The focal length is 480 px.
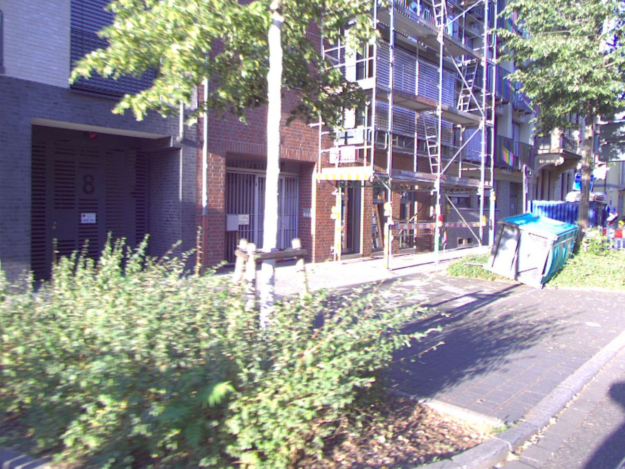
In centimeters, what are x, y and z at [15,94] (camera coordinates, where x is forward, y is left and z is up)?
(713, 476, 216)

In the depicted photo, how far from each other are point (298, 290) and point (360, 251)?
6207 mm

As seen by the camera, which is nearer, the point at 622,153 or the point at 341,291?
the point at 341,291

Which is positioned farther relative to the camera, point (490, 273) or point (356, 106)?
point (490, 273)

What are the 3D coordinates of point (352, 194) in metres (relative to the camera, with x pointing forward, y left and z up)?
(14.84, -1.19, 1.18)

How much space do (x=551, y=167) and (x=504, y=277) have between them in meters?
19.9

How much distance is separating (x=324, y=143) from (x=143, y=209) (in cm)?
524

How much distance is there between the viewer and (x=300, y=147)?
12.4m

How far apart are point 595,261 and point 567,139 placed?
56.0 ft

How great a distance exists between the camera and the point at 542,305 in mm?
8215

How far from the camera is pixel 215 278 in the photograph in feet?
16.6

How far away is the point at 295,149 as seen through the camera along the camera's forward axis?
40.2ft

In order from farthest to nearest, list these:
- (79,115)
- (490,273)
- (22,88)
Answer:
(490,273)
(79,115)
(22,88)

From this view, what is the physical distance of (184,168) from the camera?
31.7 ft

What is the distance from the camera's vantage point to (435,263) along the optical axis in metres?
13.4

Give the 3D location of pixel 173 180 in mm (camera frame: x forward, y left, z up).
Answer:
(9884, 2960, 1101)

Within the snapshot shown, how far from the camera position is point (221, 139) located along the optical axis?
409 inches

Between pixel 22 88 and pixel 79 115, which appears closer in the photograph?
pixel 22 88

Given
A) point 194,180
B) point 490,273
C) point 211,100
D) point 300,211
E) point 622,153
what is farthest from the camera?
point 622,153

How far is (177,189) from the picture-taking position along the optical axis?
980 centimetres

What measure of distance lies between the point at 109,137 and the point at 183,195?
6.51 feet

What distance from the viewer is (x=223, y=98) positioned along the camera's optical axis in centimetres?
452

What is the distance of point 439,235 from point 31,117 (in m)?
13.5
